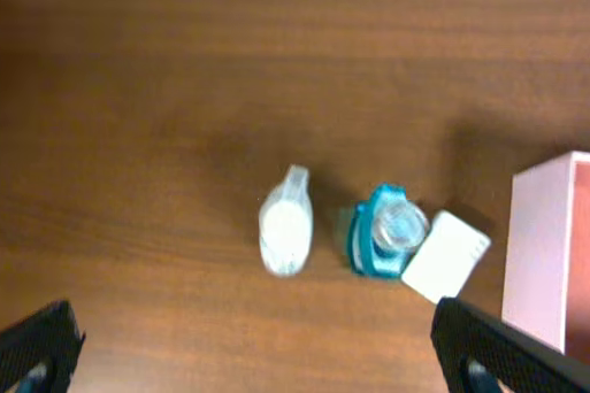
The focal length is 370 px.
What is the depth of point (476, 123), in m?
0.43
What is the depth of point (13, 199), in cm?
47.5
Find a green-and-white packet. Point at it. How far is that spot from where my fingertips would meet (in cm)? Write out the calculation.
Where the fingertips would meet: pixel (256, 319), depth ≈ 9.5 cm
Green-and-white packet: pixel (445, 255), depth ≈ 38.2 cm
Forward = object depth − fingertip depth = 38.2 − 9.5 = 28.7 cm
Right of the fingertips ≈ 19.1 cm
Down from the fingertips ≈ 3.7 cm
Total distance = √(forward² + right² + down²) = √(28.7² + 19.1² + 3.7²) = 34.7 cm
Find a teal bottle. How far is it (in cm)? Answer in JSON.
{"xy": [385, 230], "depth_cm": 25.6}
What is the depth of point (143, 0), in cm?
51.8
